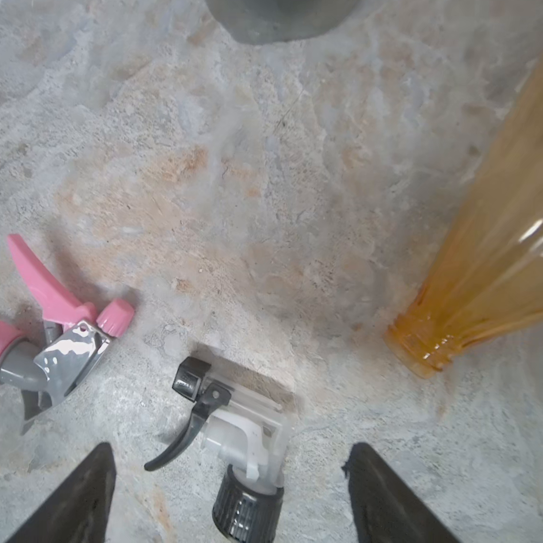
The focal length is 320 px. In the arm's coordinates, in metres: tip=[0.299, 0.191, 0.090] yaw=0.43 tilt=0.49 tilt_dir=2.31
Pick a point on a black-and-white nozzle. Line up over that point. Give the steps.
Black-and-white nozzle: at (244, 441)
Where the gripper would land: (256, 375)
Error right in the picture ≈ -0.006 m
Error up in the picture ≈ -0.029 m
Picture right, in the arm's axes = (cos(yaw), sin(yaw)) = (cos(0.43), sin(0.43)) = (0.909, 0.417)
Picture up, in the arm's axes = (-sin(yaw), cos(yaw)) = (-0.417, 0.909)
Move = error right × picture right + error up × picture up = -0.006 × (0.909, 0.417) + (-0.029) × (-0.417, 0.909) = (0.007, -0.029) m
New position = tip + move = (0.299, 0.191) + (0.007, -0.029) = (0.306, 0.162) m
Length of the move = √(0.007² + (-0.029)²) = 0.030 m
Lined up before the move (within 0.02 m)? 0.030 ≥ 0.02, so no
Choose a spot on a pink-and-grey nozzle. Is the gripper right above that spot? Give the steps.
Pink-and-grey nozzle: at (68, 358)
Where the gripper would land: (256, 375)
Error right in the picture ≈ -0.100 m
Error up in the picture ≈ 0.007 m
Picture right, in the arm's axes = (cos(yaw), sin(yaw)) = (cos(0.43), sin(0.43)) = (0.909, 0.417)
Picture up, in the arm's axes = (-sin(yaw), cos(yaw)) = (-0.417, 0.909)
Move = error right × picture right + error up × picture up = -0.100 × (0.909, 0.417) + 0.007 × (-0.417, 0.909) = (-0.094, -0.035) m
New position = tip + move = (0.299, 0.191) + (-0.094, -0.035) = (0.205, 0.156) m
Length of the move = √((-0.094)² + (-0.035)²) = 0.100 m
Lined up (within 0.02 m)? 0.100 ≥ 0.02, so no
